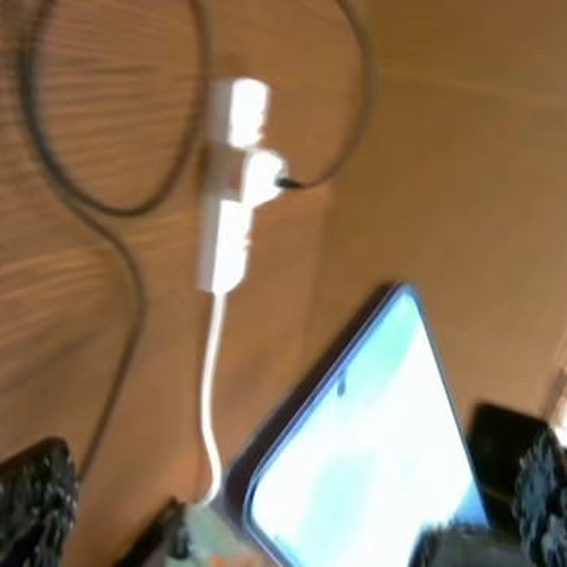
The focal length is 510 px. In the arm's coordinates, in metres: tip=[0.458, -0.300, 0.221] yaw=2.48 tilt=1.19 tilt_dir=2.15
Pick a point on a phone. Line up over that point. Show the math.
Phone: at (363, 479)
Going straight down, the gripper lands: left of the image
Gap right in the image ≈ 0.025 m
Gap up in the image ≈ -0.047 m
Image right, in the arm's axes = (cos(yaw), sin(yaw)) = (cos(2.48), sin(2.48)) = (-0.789, 0.614)
Image up, in the arm's axes = (-sin(yaw), cos(yaw)) = (-0.614, -0.789)
Move = gap right * image right + gap up * image up = 0.025 * (-0.789, 0.614) + (-0.047) * (-0.614, -0.789) = (0.009, 0.052) m
New position = tip + move = (0.458, -0.300) + (0.009, 0.052) = (0.467, -0.248) m
Distance to move = sqrt(0.009^2 + 0.052^2) = 0.053 m
Lined up before moving (within 0.02 m)? 0.053 >= 0.02, so no
